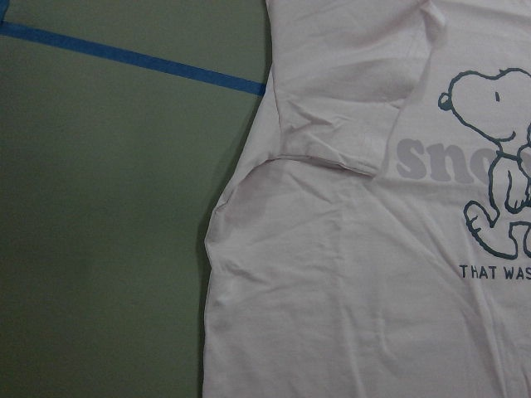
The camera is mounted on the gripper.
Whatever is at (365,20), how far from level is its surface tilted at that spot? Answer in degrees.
1 deg
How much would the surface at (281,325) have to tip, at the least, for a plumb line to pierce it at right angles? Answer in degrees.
0 deg
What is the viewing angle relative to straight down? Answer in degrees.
15 deg
